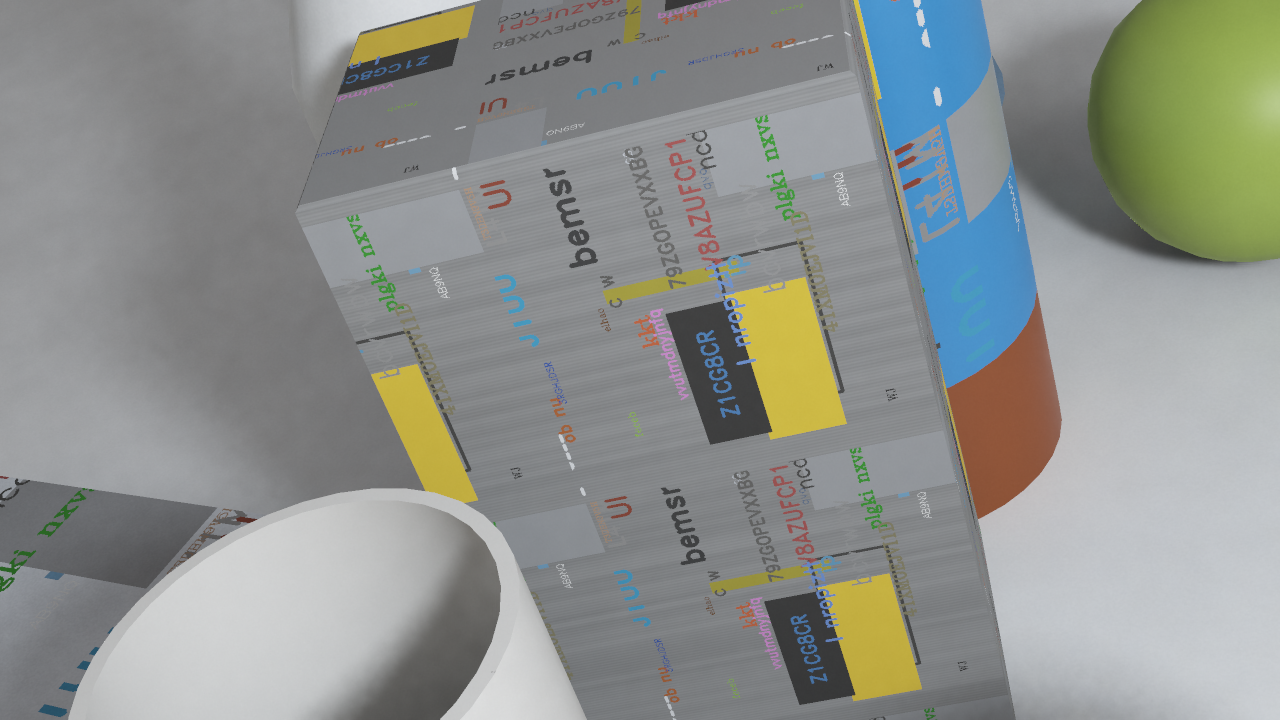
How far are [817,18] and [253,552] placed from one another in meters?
0.131

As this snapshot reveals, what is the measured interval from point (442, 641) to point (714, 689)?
63 mm

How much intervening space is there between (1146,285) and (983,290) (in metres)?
0.101

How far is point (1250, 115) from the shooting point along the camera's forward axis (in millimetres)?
422

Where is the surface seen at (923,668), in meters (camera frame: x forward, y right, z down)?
(0.350, 0.056, 0.061)

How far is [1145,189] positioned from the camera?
445 mm

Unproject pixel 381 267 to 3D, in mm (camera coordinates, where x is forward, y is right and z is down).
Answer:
(299, -43, -15)

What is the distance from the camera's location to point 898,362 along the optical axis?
30.7cm

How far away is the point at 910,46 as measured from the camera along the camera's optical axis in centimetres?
35.5

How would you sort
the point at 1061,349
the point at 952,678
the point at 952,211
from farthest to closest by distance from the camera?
1. the point at 1061,349
2. the point at 952,211
3. the point at 952,678

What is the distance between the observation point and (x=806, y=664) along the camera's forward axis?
35.1 centimetres

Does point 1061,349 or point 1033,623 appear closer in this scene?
point 1033,623

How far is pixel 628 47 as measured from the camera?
305 mm

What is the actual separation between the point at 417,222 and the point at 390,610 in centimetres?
7.2

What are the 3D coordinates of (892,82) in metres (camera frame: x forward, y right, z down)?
(0.356, 0.050, -0.055)

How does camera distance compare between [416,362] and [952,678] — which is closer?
[416,362]

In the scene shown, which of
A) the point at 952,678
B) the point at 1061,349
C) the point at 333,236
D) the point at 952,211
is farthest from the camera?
the point at 1061,349

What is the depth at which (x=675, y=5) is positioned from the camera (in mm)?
313

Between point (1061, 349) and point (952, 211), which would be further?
point (1061, 349)

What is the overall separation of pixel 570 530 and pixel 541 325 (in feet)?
0.153

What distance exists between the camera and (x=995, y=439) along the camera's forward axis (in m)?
0.412

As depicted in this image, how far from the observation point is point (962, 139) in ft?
1.222

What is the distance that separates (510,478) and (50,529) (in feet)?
0.782
